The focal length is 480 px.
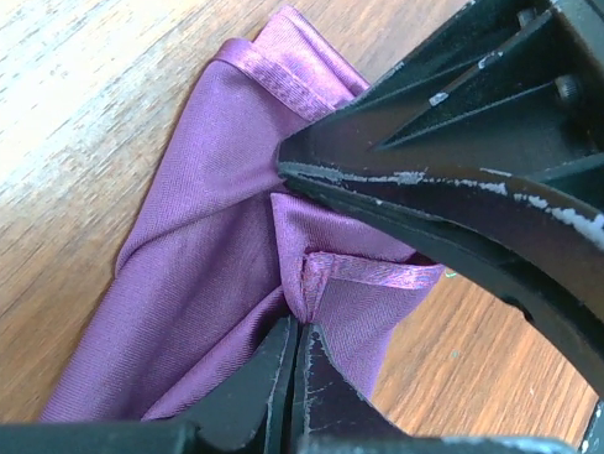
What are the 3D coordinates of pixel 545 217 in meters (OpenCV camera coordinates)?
(0.036, -0.001, 0.069)

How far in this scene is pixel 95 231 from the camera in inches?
5.01

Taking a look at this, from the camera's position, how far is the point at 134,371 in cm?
12.7

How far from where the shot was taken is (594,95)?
84 millimetres

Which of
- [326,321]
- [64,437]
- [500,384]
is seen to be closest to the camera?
[64,437]

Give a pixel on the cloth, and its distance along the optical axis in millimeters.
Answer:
[200, 261], 136 millimeters

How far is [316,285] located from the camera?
0.144 meters

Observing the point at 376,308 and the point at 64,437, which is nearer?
the point at 64,437

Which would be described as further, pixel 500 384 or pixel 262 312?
pixel 500 384

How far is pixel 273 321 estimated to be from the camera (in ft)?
0.472

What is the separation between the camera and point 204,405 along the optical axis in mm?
83

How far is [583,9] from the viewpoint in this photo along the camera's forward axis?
0.091 metres

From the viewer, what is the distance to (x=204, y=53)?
144 mm

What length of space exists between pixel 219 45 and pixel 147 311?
0.080 meters

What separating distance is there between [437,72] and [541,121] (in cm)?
3.6

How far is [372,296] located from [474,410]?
4.25 inches

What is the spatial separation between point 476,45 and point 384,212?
0.049 m

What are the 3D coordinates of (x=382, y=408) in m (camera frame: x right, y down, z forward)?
(0.031, 0.071, 0.184)
